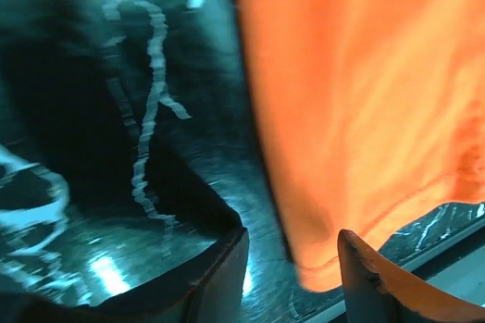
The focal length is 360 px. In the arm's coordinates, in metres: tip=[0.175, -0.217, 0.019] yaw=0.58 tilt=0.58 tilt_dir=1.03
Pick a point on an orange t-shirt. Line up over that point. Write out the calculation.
Orange t-shirt: pixel (416, 89)
Where the gripper would land: (280, 227)
Error right in the image: about 0.065 m
Error up in the image: about 0.050 m
Image right, in the arm's axes = (cos(yaw), sin(yaw)) = (cos(0.58), sin(0.58)) = (0.836, 0.548)
Image up, in the arm's axes = (-sin(yaw), cos(yaw)) = (-0.548, 0.836)
Move = error right * image right + error up * image up = 0.065 * (0.836, 0.548) + 0.050 * (-0.548, 0.836) = (0.027, 0.077) m
New position = tip + move = (0.175, -0.217) + (0.027, 0.077) = (0.202, -0.140) m
Distance to move = sqrt(0.027^2 + 0.077^2) = 0.082 m
Lined up before the move (within 0.02 m)? 0.082 >= 0.02, so no
